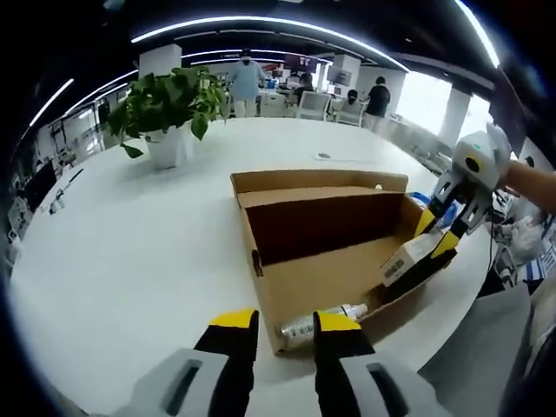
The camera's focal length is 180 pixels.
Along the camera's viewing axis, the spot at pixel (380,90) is 2231 mm out.
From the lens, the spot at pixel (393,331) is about 195 mm away.
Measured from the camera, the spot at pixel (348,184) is 420 mm away.
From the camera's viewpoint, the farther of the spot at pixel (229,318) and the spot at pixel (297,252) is the spot at pixel (297,252).
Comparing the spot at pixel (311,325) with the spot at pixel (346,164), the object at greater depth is the spot at pixel (346,164).
